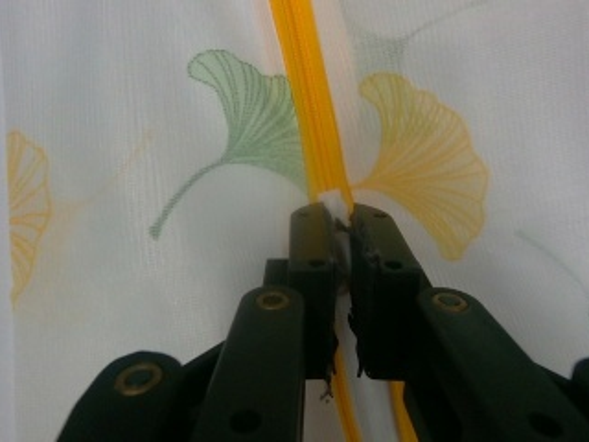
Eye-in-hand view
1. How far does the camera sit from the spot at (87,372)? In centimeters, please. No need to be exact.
Somewhere near 10 centimeters.
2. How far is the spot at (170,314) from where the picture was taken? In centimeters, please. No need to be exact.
Depth: 10 centimeters.
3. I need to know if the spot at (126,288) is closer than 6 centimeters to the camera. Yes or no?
no
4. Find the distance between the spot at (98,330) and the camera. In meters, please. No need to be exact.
0.11 meters, roughly.
